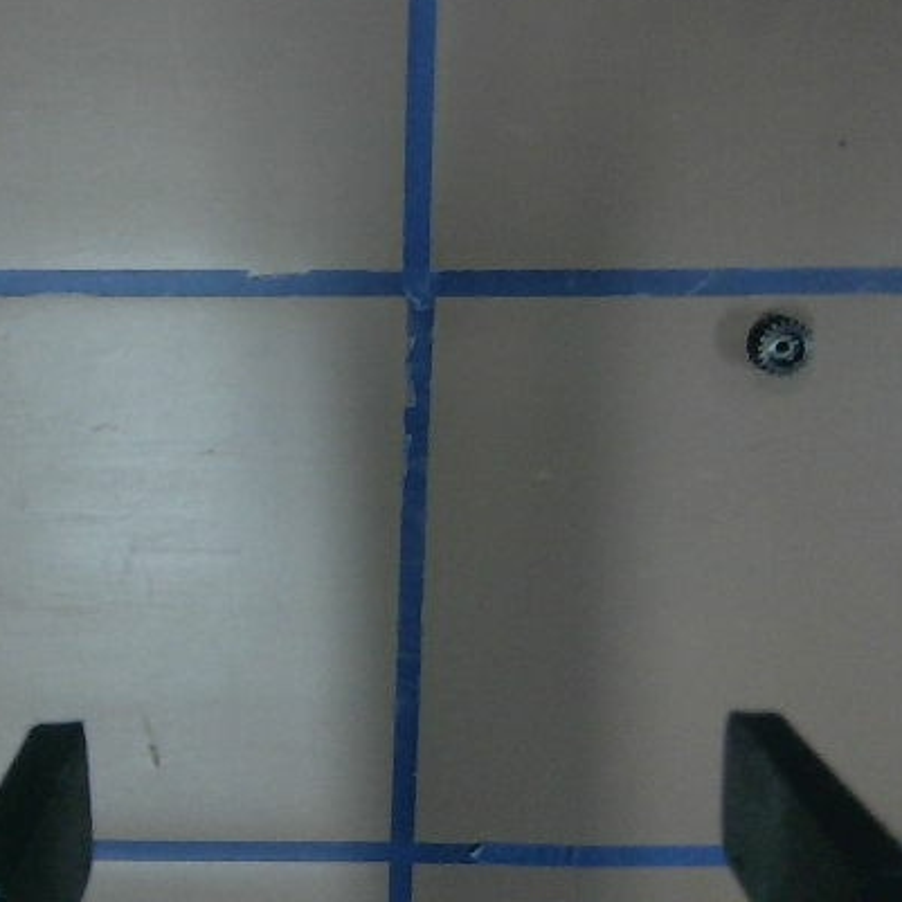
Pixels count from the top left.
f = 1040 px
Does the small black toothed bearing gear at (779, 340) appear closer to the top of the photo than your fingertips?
yes
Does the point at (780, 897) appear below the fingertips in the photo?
yes
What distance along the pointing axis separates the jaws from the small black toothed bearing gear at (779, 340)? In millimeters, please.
231 mm
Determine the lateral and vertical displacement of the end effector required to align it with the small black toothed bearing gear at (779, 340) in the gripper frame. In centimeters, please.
15.5 cm to the right and 4.1 cm up
